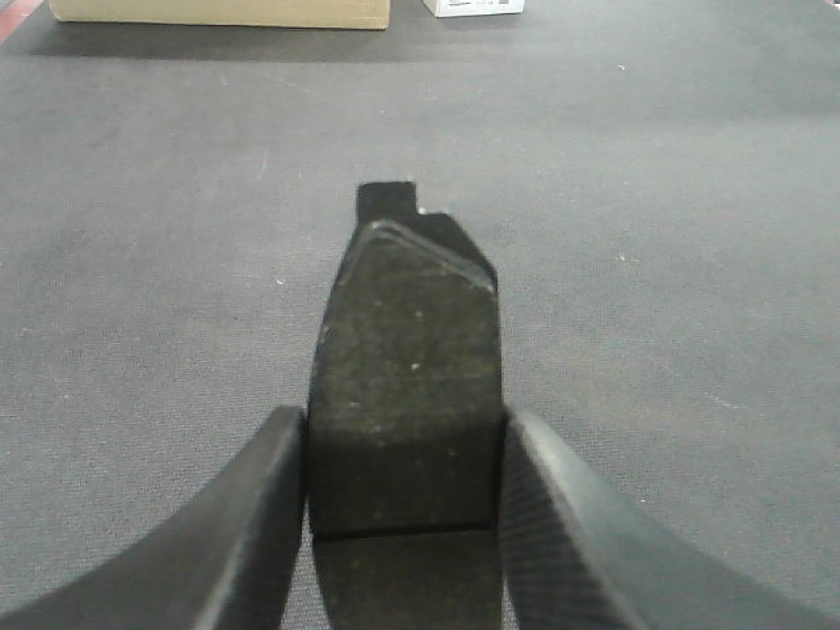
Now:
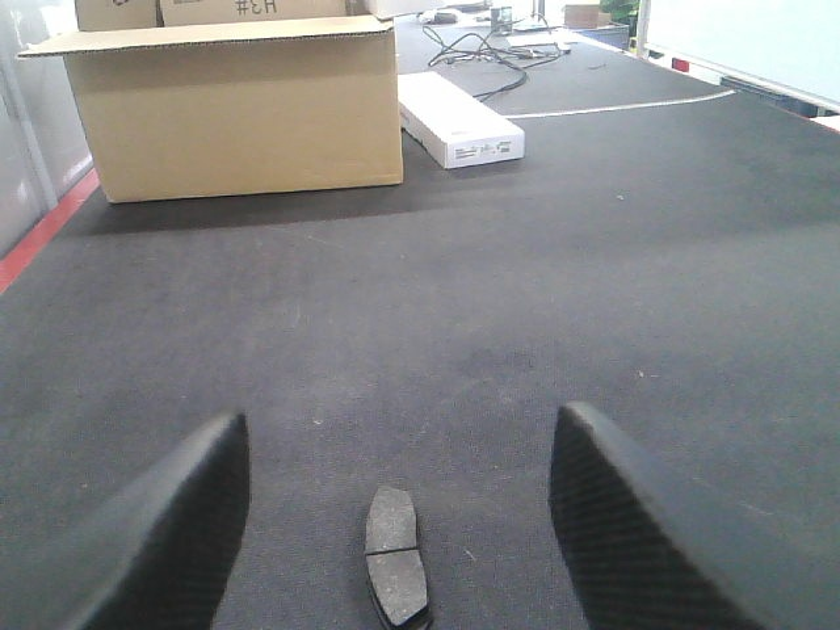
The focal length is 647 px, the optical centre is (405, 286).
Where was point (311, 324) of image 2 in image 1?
[278, 177]
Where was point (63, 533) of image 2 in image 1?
[0, 376]
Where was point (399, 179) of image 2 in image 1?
[384, 23]
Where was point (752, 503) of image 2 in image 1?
[719, 395]
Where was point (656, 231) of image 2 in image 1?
[656, 108]
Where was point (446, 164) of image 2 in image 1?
[438, 12]
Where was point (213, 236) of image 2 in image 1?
[173, 69]
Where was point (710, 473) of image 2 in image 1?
[680, 363]
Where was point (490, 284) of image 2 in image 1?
[474, 150]
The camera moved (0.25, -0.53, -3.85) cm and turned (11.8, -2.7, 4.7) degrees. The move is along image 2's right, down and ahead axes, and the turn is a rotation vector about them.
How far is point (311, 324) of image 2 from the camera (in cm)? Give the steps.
Same point in image 1: (278, 177)
Lens distortion: small
Without the rotation = (278, 177) rotated by (-11.8, 2.7, -4.7) degrees = (308, 321)
Shift in x = 308 - 311 = -3 px, too small to triangulate
Depth ≈ 66.1 cm
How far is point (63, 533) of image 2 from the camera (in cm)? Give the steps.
Same point in image 1: (0, 376)
Lens distortion: small
Without the rotation = (0, 376) rotated by (-11.8, 2.7, -4.7) degrees = (34, 547)
Shift in x = 34 - 63 = -29 px
Pixels from centre = 34 - 405 = -371 px
Depth = (focal length × move right - pixels from centre × move ahead) / shift = (647 × 0.25 - (-371) × (-3.85)) / (-29) = (161.75 - 1428.35) / (-29) = -1266.6 / (-29) = 43.7 cm
